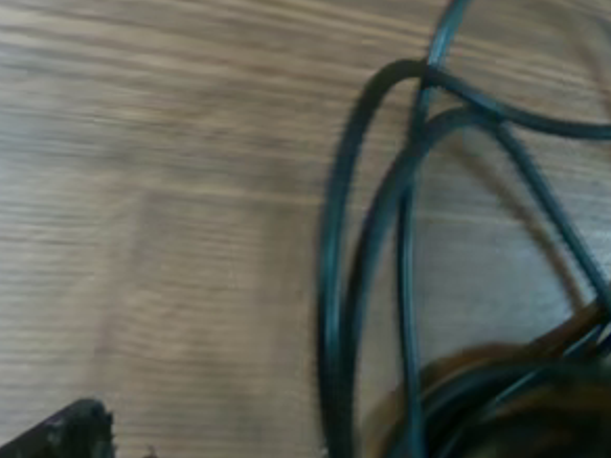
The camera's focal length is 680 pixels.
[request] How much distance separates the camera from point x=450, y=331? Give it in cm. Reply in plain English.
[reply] The z-distance from the camera to point x=450, y=331 is 16.3cm.
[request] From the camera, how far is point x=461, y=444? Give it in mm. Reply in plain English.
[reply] In camera coordinates, point x=461, y=444 has a depth of 163mm.
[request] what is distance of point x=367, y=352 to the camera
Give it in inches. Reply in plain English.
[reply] Relative to the camera, point x=367, y=352 sits at a depth of 6.2in.
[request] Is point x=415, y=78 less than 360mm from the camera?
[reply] Yes
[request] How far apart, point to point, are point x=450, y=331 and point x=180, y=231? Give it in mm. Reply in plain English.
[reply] The segment joining point x=450, y=331 and point x=180, y=231 has a length of 68mm.
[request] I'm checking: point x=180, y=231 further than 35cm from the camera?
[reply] No
